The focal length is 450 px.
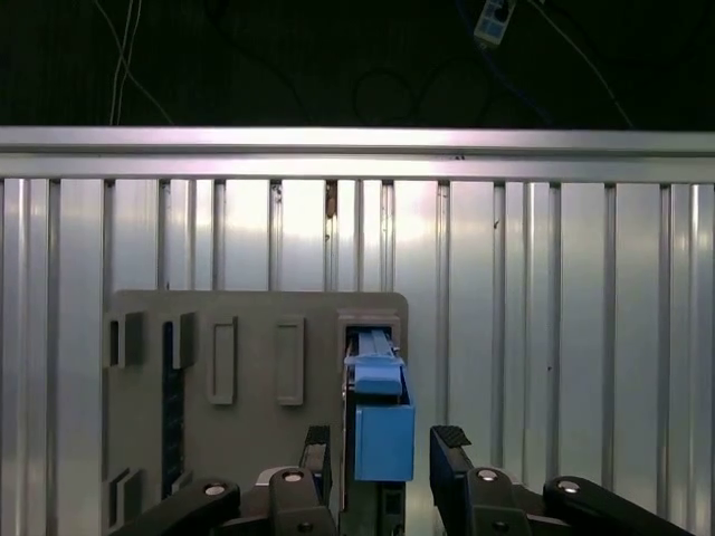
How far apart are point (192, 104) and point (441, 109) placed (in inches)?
25.73

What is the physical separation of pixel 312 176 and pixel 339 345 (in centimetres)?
12.1

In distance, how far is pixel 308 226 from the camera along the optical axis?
0.317 m

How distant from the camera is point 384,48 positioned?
1.153 m

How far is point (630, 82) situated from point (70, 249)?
1346mm

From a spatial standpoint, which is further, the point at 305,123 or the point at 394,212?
the point at 305,123

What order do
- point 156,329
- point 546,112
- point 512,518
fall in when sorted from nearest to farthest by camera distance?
1. point 512,518
2. point 156,329
3. point 546,112

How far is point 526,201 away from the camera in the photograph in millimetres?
319

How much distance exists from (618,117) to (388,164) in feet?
3.680

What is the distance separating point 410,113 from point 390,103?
59mm

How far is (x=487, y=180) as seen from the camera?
0.319m

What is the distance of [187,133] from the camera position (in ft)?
1.037

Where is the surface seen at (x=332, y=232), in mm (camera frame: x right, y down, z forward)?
(-16, -29, 321)

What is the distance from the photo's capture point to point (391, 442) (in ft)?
0.509

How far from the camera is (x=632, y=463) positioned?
1.037 feet

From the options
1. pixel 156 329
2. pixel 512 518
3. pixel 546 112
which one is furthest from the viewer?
pixel 546 112

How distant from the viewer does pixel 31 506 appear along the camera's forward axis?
31.6 cm

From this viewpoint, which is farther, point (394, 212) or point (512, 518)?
point (394, 212)

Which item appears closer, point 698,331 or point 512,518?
point 512,518

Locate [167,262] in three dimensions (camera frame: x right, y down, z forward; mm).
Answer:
(-135, -7, 319)

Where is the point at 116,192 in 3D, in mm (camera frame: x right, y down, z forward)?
(-171, -58, 316)

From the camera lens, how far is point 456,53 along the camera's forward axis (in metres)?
1.151

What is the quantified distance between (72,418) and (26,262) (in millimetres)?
117
